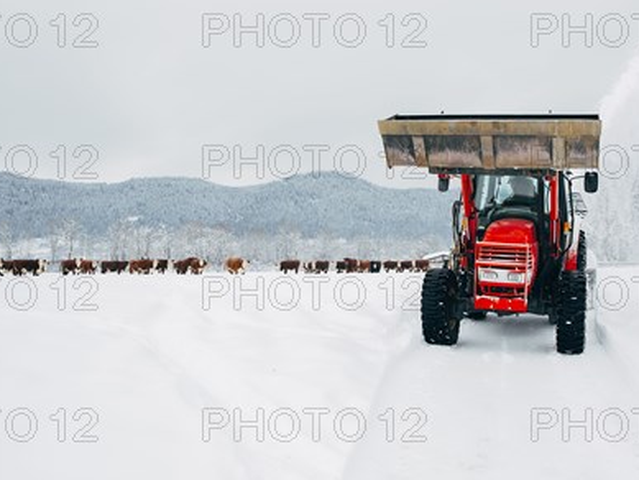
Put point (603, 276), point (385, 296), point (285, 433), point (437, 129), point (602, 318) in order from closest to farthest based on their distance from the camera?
point (285, 433) → point (437, 129) → point (602, 318) → point (385, 296) → point (603, 276)

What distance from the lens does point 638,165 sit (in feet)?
132

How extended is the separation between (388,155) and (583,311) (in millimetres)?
3364

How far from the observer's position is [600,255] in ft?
142

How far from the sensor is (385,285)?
57.2 feet

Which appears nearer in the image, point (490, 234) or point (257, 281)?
point (490, 234)

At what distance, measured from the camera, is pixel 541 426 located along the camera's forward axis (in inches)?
264

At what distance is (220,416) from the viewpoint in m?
5.80

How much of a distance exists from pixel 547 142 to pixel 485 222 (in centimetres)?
168

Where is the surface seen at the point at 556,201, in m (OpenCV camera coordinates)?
(3.41, -0.55, 11.18)

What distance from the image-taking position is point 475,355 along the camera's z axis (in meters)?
10.1

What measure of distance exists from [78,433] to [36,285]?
37.0 feet

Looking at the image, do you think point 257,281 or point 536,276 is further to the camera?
point 257,281

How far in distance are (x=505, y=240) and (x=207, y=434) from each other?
6341 millimetres

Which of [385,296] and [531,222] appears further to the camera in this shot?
[385,296]

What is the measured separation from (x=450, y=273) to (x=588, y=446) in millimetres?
5155

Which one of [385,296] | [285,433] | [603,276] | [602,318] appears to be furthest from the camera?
[603,276]

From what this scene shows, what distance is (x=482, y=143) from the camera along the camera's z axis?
33.9ft

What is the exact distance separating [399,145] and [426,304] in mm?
2212

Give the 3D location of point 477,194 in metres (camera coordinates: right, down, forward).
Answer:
(2.34, -0.67, 11.57)

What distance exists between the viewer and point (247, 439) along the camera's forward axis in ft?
18.4

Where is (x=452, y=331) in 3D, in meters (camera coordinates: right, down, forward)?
(1.83, 1.25, 10.81)

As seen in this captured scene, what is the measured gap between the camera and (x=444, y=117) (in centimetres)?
1043
